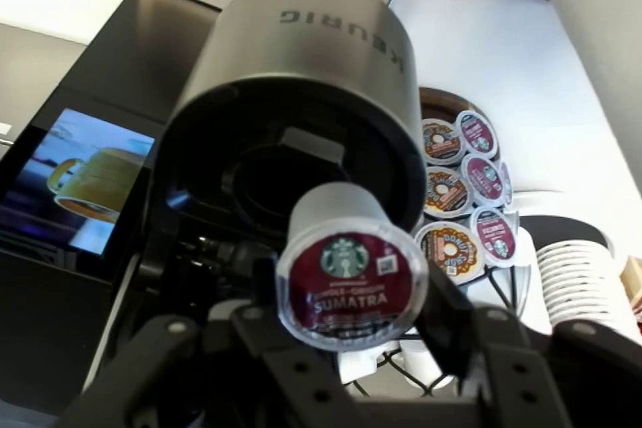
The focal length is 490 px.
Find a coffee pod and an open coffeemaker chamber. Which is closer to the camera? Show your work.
Coffee pod: pixel (353, 282), depth ~ 14.6 cm
Open coffeemaker chamber: pixel (277, 180), depth ~ 22.2 cm
Depths: 14.6 < 22.2
Closer to the camera: coffee pod
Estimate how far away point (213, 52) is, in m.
0.211
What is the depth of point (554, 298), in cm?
56.5
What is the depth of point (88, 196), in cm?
26.5
